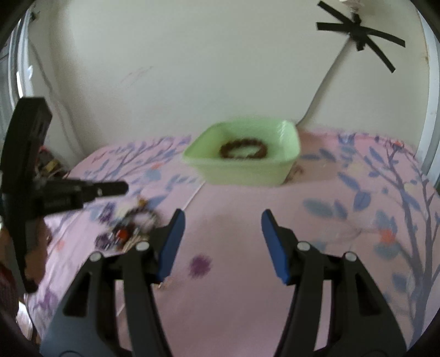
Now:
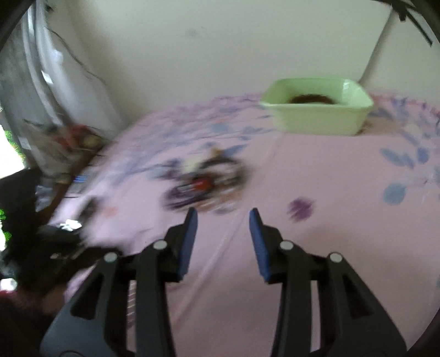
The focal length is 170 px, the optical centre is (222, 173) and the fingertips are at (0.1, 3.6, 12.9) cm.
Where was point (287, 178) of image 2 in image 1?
[193, 234]
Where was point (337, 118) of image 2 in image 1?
[258, 172]
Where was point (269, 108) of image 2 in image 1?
[188, 164]
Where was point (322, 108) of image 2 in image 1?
[240, 165]
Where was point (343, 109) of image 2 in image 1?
[263, 164]
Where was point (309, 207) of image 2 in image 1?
[208, 265]
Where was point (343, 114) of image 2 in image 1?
[263, 169]
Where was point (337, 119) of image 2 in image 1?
[259, 172]
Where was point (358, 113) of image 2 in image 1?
[280, 167]
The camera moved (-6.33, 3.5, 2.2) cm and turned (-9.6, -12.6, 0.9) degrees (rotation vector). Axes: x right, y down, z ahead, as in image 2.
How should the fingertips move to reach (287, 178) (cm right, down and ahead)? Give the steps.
Same point in image 1: (193, 234)
Lens distortion: too large to triangulate
Depth by eye ≈ 18.2 cm
Right of the camera ≈ 7.3 cm
Down from the camera ≈ 0.5 cm
Offset = (right, down, depth) - fingertips = (7.3, 0.5, 18.2) - (0.1, 3.6, 12.9) = (7.2, -3.1, 5.3) cm
If I closed now, would that point be between the fingertips? no
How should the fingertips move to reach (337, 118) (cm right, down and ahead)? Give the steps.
Same point in image 1: (258, 172)
Lens distortion: too large to triangulate
Depth by eye ≈ 18.0 cm
Right of the camera ≈ 15.3 cm
Down from the camera ≈ -7.4 cm
Offset = (right, down, depth) - fingertips = (15.3, -7.4, 18.0) - (0.1, 3.6, 12.9) = (15.2, -11.0, 5.1) cm
If I closed now, would that point be between the fingertips? no
